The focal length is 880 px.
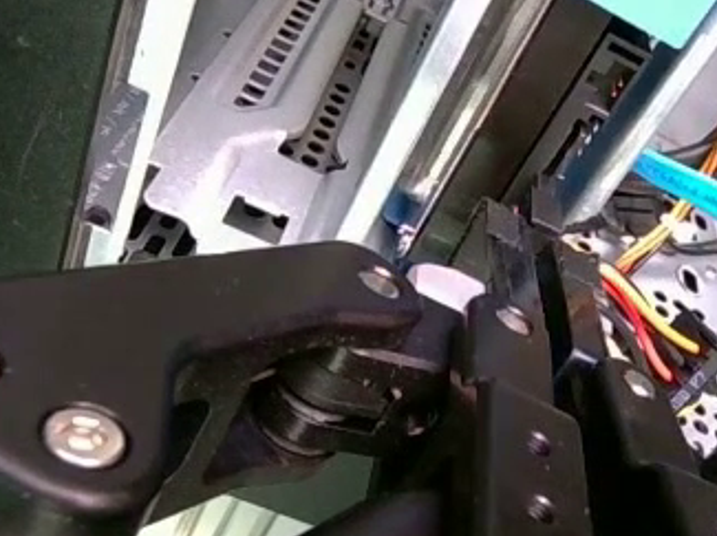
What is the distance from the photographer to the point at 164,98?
0.145 m

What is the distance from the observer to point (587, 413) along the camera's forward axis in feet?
0.389

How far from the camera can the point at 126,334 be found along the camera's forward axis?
0.277 ft

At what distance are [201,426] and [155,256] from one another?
0.083m

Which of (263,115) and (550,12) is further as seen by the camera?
(263,115)

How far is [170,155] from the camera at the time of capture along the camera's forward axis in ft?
0.604

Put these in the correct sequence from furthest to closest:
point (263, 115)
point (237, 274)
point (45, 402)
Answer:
1. point (263, 115)
2. point (237, 274)
3. point (45, 402)

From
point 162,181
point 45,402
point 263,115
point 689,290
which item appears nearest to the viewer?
point 45,402

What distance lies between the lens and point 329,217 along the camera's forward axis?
0.626 feet

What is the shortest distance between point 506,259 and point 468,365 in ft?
0.121

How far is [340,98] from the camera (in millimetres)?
226

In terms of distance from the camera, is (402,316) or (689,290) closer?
(402,316)

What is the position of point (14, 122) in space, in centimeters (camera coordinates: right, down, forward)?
(-5.3, -2.2, 14.5)

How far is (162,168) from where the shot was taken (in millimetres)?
180

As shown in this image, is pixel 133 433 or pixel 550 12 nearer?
pixel 133 433

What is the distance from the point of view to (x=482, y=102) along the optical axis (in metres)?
0.150

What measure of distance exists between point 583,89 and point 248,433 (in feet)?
0.261

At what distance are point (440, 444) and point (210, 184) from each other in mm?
100

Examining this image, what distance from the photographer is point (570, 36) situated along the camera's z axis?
138mm

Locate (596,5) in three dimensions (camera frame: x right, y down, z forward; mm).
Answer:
(37, -41, 134)

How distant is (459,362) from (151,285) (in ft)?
0.129

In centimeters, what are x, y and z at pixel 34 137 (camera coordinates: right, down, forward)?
(-5.0, -2.0, 14.6)
